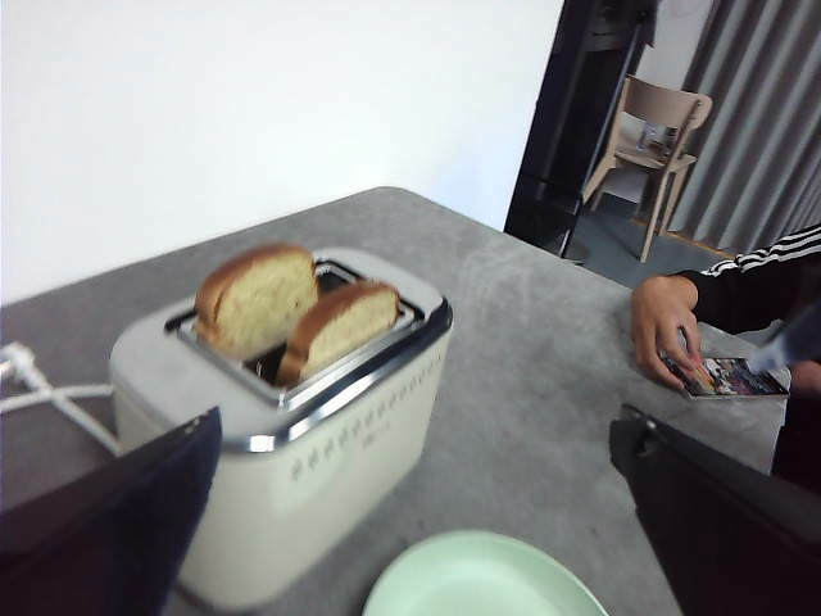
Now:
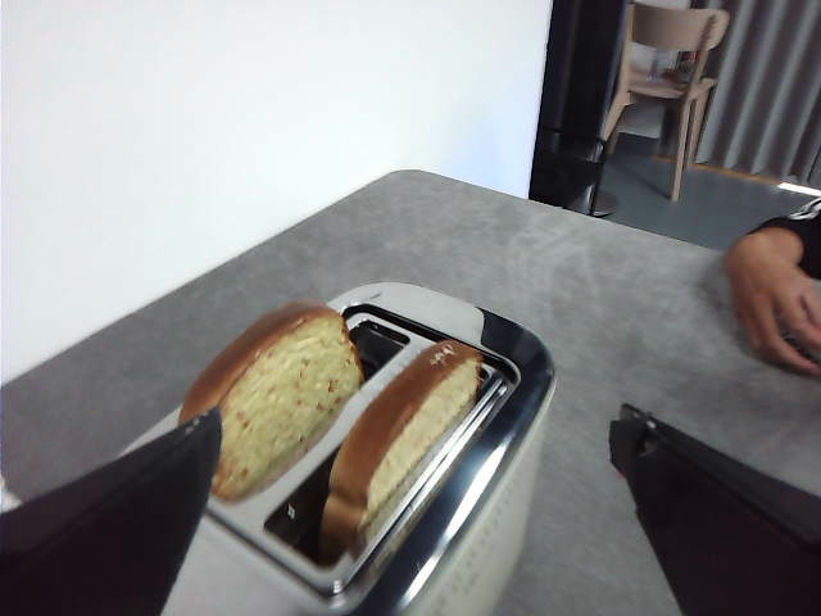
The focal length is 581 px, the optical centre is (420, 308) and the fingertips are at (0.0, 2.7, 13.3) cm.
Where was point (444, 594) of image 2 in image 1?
[347, 429]
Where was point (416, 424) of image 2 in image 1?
[346, 319]
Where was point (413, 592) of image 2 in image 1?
[327, 411]
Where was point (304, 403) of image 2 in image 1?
[277, 309]
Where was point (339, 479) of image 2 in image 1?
[292, 342]
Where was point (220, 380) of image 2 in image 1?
[227, 274]
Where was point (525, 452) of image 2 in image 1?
[421, 368]
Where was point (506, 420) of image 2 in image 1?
[410, 341]
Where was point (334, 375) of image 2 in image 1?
[300, 296]
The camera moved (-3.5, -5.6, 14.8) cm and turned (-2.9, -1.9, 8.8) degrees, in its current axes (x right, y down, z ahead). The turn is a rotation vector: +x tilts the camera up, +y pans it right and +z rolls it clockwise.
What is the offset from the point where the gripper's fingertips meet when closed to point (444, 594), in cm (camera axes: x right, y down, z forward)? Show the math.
Same point in image 1: (347, 429)
Lens distortion: small
With the camera's turn undone = (347, 429) rotated by (2.9, 1.9, -8.8) degrees = (384, 407)
Disparity in y = 407 − 594 = -187 px
Pixels from centre = 407 − 308 = 99 px
Depth = (focal length × move down − pixels from centre × move ahead) ÷ disparity = (581 × (-5.6) − 99 × 14.8) ÷ (-187) = (-3253.6 − 1465.2) ÷ (-187) = -4718.8 ÷ (-187) = 25.2 cm
Right of the camera = (x − centre x) × depth ÷ focal length = (444 − 420) × 25.2 ÷ 581 = 1.0 cm
Down from the camera = (y − centre y) × depth ÷ focal length = (594 − 308) × 25.2 ÷ 581 = 12.4 cm
From the fingertips = (right, down, depth) − fingertips = (1.0, 12.4, 25.2) − (0.0, 2.7, 13.3) = (1.0, 9.7, 11.9) cm
Is that point where the fingertips would close? no
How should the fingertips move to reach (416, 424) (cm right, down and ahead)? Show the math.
Same point in image 1: (346, 319)
Lens distortion: small
With the camera's turn undone = (346, 319) rotated by (2.9, 1.9, -8.8) degrees = (366, 299)
Disparity in y = 299 − 424 = -125 px
Pixels from centre = 299 − 308 = -9 px
Depth = (focal length × move down − pixels from centre × move ahead) ÷ disparity = (581 × (-5.6) − (-9) × 14.8) ÷ (-125) = (-3253.6 − (-133.2)) ÷ (-125) = -3120.4 ÷ (-125) = 25.0 cm
Right of the camera = (x − centre x) × depth ÷ focal length = (416 − 420) × 25.0 ÷ 581 = -0.2 cm
Down from the camera = (y − centre y) × depth ÷ focal length = (424 − 308) × 25.0 ÷ 581 = 5.0 cm
From the fingertips = (right, down, depth) − fingertips = (-0.2, 5.0, 25.0) − (0.0, 2.7, 13.3) = (-0.2, 2.3, 11.7) cm
Is that point where the fingertips would close? no
